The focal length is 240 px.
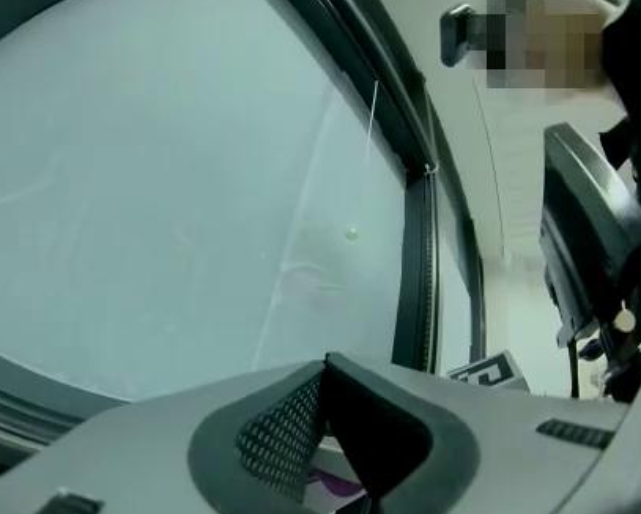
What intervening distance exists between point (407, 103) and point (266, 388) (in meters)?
0.71

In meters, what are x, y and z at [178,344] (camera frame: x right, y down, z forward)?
(-0.133, 0.083, 0.199)

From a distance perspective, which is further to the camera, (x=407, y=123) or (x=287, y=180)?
(x=407, y=123)

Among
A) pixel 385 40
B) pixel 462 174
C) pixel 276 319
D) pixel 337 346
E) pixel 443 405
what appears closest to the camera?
pixel 443 405

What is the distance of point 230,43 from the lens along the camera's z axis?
25.8 centimetres

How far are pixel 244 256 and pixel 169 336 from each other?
11.7 cm

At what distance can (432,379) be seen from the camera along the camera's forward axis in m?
0.08

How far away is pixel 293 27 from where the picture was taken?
1.219 ft

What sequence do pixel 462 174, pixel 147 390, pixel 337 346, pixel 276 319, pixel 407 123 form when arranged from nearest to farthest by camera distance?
pixel 147 390 < pixel 276 319 < pixel 337 346 < pixel 407 123 < pixel 462 174

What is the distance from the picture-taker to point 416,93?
1.05 m

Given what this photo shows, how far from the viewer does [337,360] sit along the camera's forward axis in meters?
0.10

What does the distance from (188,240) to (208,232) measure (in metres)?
0.02

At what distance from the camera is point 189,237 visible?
21.8cm

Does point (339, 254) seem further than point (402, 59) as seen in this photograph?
No

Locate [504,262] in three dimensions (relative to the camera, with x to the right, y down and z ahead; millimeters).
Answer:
(2828, 112, 3114)

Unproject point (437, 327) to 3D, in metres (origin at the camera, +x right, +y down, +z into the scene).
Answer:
(0.283, 0.173, 0.536)

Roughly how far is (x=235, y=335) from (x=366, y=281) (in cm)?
30.0

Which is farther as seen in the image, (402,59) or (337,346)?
(402,59)

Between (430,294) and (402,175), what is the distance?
0.41 meters

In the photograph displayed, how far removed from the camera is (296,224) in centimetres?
33.9

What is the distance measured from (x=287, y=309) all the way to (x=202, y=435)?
25.9cm

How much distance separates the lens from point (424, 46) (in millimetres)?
983

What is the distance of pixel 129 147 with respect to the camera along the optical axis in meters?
0.17
